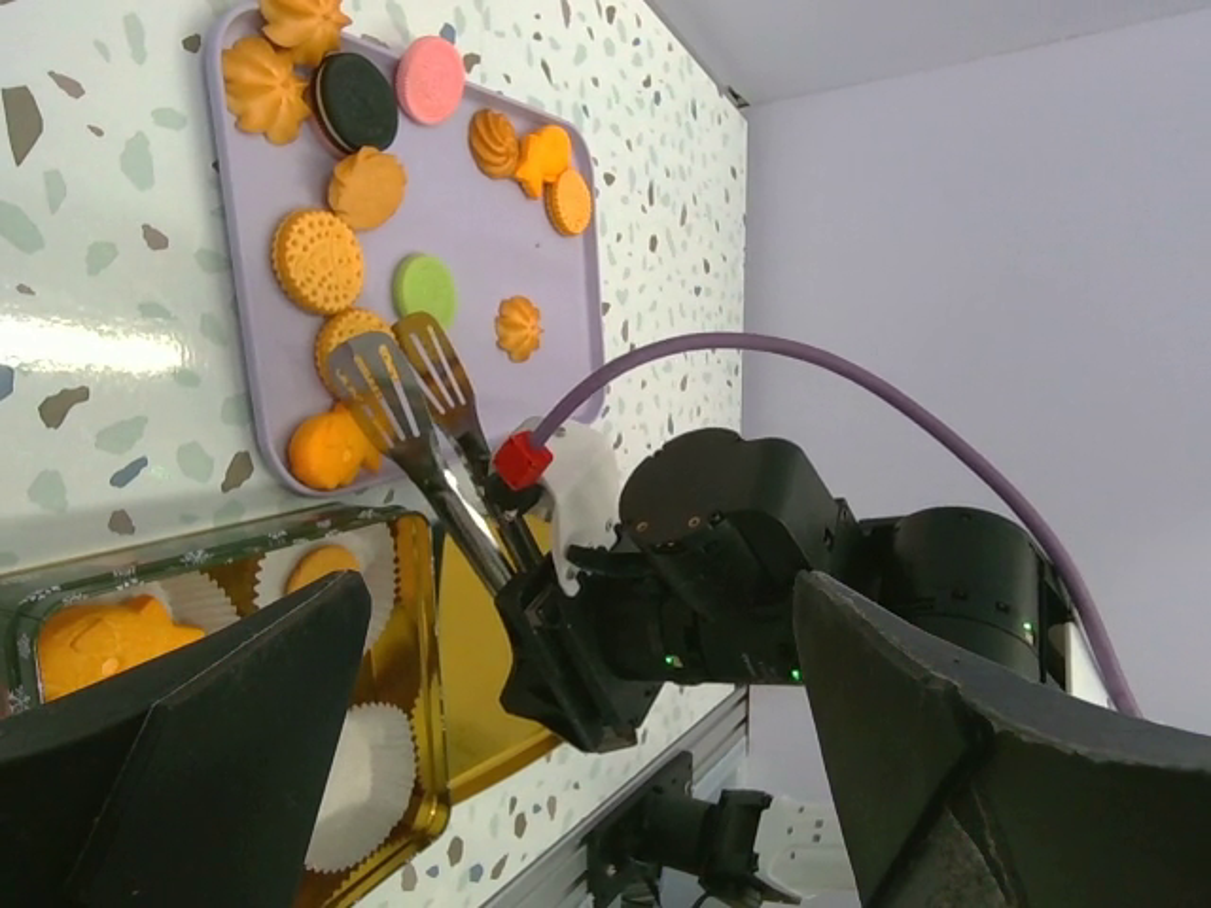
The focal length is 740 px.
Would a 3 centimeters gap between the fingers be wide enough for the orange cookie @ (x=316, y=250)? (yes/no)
no

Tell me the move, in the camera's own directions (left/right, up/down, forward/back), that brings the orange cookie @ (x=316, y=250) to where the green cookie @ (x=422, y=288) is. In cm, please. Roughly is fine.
3 to the right, then 0 down, then 7 forward

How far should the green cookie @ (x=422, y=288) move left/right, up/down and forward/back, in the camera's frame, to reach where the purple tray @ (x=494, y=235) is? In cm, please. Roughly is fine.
3 to the right, then 5 up, then 6 forward

